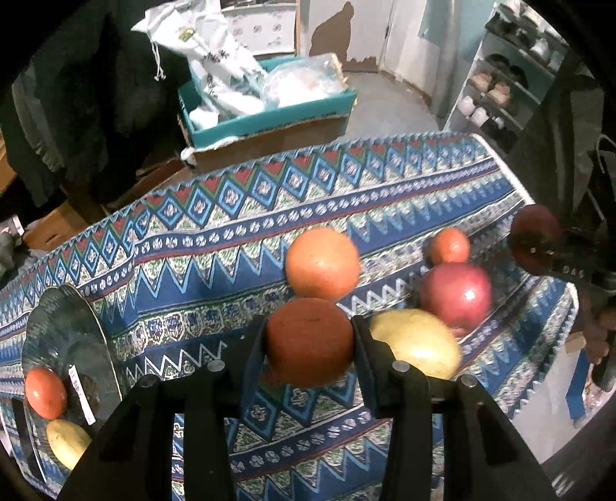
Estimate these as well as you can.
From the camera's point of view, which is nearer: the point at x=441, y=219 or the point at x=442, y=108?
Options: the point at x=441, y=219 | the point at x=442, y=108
the point at x=441, y=219
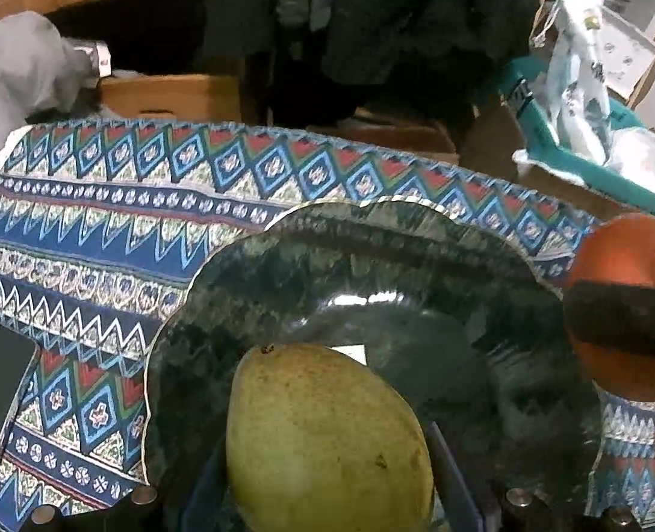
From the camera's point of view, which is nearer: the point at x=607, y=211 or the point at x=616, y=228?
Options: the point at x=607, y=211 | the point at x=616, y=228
the point at x=616, y=228
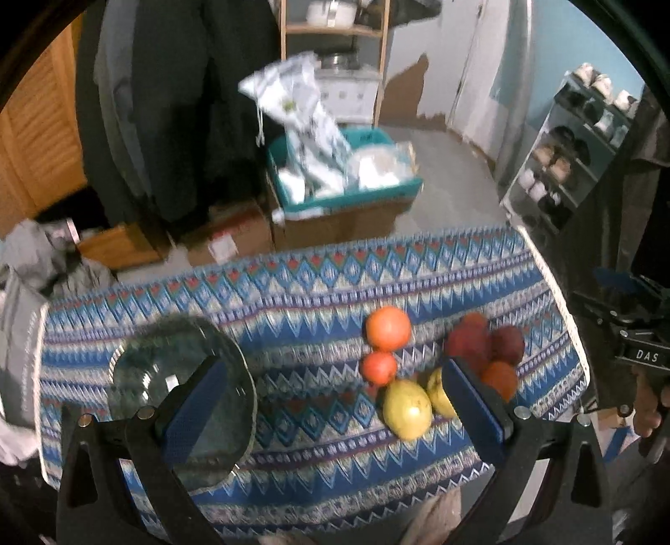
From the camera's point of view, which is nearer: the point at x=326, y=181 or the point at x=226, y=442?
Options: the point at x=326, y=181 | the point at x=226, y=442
the point at x=226, y=442
